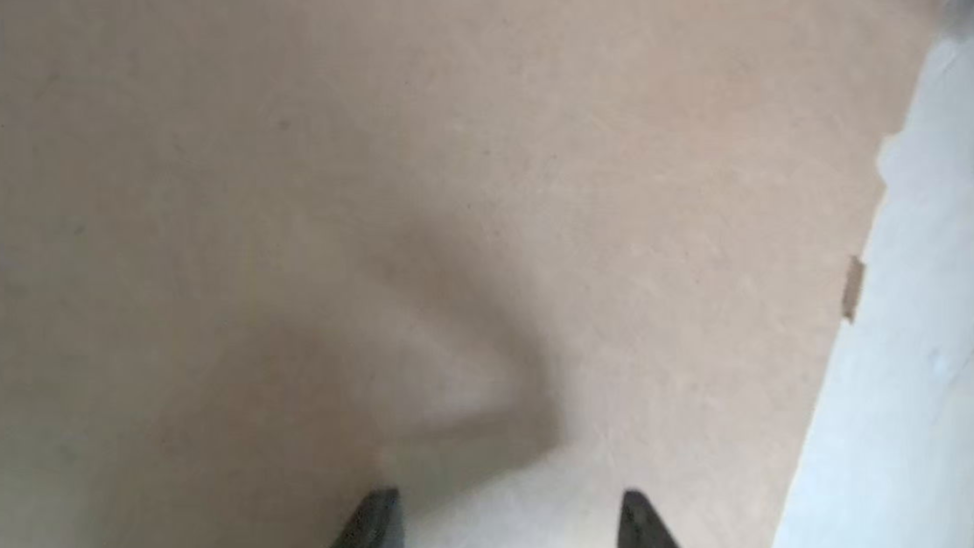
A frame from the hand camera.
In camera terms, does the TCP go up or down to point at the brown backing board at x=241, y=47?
Nudge it up.

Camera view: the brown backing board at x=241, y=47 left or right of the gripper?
The brown backing board at x=241, y=47? left.

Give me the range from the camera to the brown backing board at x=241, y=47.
Maybe 3.4 inches.

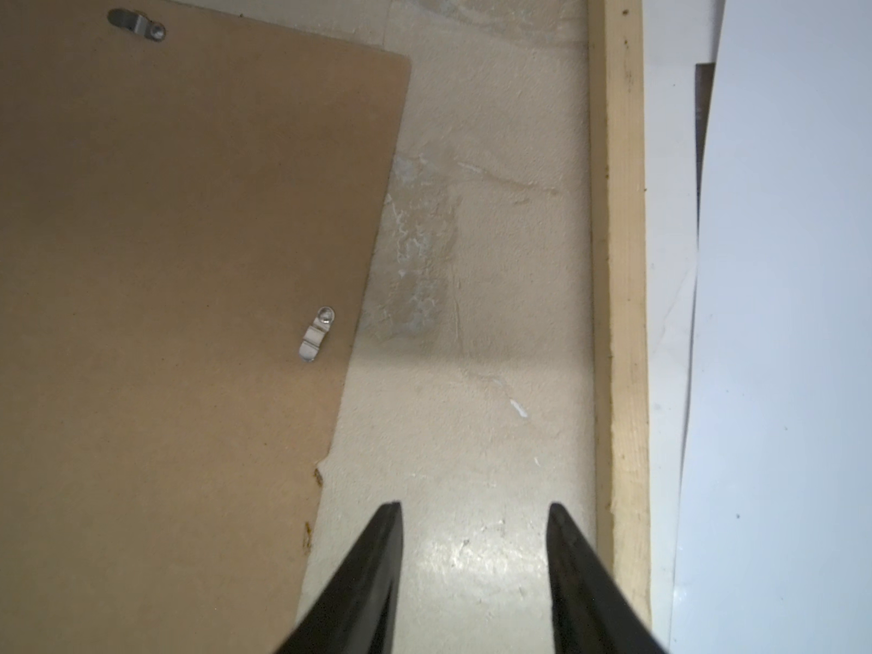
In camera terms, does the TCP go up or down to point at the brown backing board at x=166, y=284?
Nudge it up.

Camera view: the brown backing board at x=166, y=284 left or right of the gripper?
The brown backing board at x=166, y=284? left.

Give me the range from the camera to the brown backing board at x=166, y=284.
Maybe 6.5 inches.

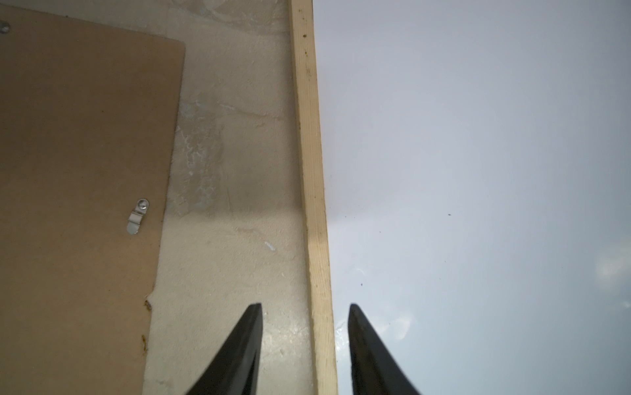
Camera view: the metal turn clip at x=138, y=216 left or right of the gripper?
The metal turn clip at x=138, y=216? left.

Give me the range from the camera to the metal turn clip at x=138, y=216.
Maybe 6.0 inches.

